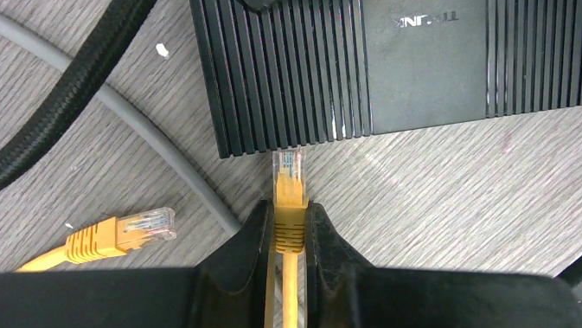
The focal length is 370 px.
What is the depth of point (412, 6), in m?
0.112
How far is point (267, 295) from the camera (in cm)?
9.2
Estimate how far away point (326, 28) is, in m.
0.111
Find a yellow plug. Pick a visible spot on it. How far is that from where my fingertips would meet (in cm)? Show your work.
Where the fingertips would meet: pixel (286, 212), depth ≈ 14.9 cm
Yellow plug: pixel (104, 241), depth ≈ 14.1 cm
Forward = object depth - fingertip depth = 14.1 - 14.9 = -0.8 cm
Right of the fingertips ≈ -6.9 cm
Down from the fingertips ≈ 1.0 cm
Distance = √(forward² + right² + down²) = √((-0.8)² + (-6.9)² + 1.0²) = 7.0 cm
